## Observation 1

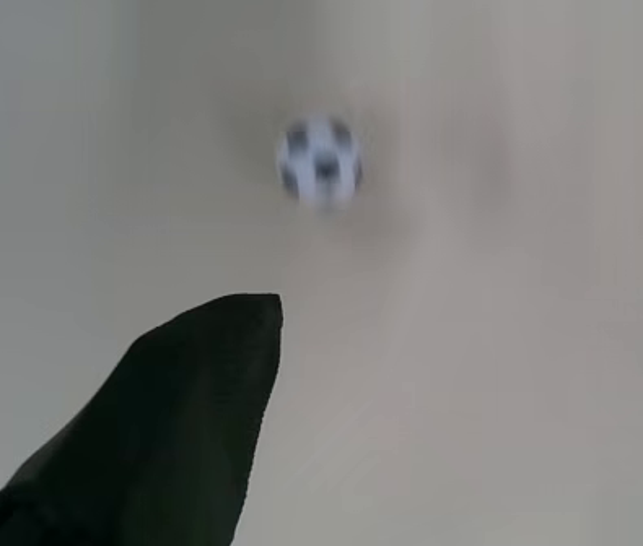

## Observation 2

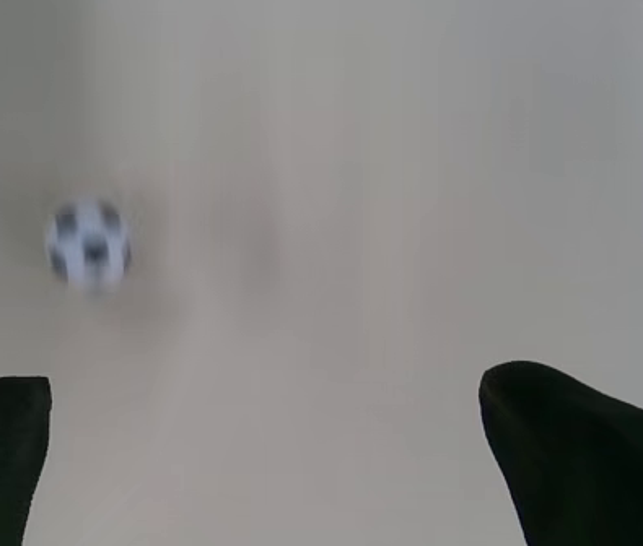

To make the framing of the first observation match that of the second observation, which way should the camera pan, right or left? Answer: Right.
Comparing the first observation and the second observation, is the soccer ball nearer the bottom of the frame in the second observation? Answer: Yes.
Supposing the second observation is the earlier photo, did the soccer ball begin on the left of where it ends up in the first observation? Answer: Yes.
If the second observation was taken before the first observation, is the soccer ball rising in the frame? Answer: Yes.
